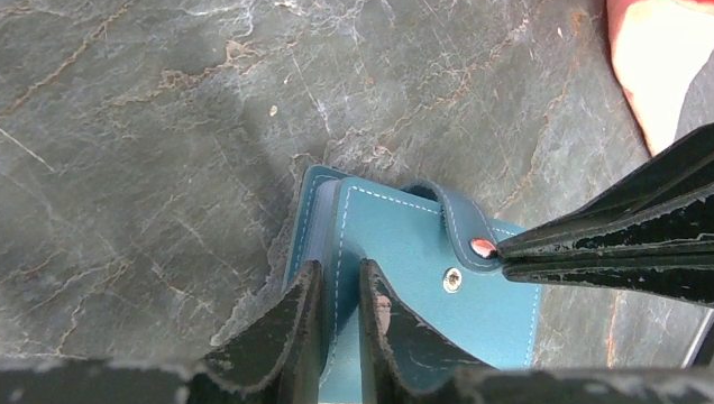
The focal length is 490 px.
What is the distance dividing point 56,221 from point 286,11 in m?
0.099

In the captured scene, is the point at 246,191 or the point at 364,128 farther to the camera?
the point at 364,128

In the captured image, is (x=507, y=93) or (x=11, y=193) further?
(x=507, y=93)

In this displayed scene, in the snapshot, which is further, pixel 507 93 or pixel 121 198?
pixel 507 93

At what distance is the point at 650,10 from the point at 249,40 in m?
0.245

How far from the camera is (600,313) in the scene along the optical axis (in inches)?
11.45

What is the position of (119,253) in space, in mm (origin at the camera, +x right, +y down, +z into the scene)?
(-66, 14, 132)

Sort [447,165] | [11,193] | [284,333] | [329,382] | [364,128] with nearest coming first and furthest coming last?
[284,333]
[11,193]
[329,382]
[364,128]
[447,165]

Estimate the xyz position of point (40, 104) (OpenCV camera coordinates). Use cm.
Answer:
(-8.1, -2.5, 12.2)

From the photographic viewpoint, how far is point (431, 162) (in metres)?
0.208

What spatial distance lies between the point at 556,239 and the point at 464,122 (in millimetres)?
93

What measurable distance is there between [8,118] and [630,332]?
34.5 cm

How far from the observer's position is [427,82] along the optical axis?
0.679 feet

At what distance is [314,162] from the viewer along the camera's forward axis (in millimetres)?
172

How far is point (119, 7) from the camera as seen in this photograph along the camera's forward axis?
134mm

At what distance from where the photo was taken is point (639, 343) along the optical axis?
323 mm

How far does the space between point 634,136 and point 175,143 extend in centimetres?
30.1

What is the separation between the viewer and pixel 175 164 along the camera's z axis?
0.467 feet

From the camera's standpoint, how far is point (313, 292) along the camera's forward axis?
116 millimetres

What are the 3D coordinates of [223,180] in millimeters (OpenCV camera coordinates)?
(-42, -7, 151)

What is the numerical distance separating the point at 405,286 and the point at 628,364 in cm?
23.1

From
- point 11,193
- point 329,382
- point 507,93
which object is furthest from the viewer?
point 507,93

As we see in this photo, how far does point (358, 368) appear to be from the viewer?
151 mm
